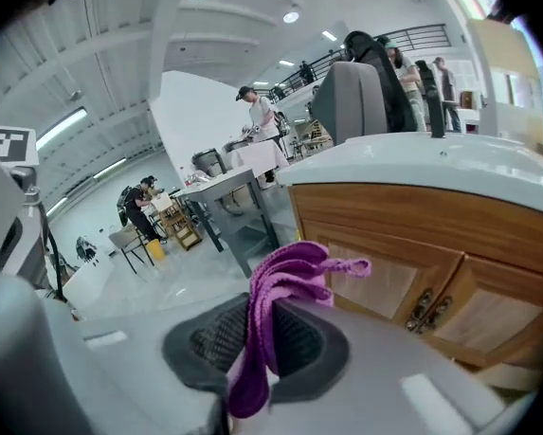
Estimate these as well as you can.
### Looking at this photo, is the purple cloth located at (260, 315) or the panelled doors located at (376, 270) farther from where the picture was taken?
the panelled doors

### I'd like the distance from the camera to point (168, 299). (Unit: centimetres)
112.0 centimeters

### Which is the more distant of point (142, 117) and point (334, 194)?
point (142, 117)

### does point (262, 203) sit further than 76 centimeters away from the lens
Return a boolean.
true

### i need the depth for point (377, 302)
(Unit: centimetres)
26.2 centimeters

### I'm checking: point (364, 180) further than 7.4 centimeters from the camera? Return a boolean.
true

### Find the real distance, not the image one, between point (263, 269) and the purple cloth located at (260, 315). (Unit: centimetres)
3.3 centimeters

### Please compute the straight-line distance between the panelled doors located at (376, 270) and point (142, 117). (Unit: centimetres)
460.1 centimeters

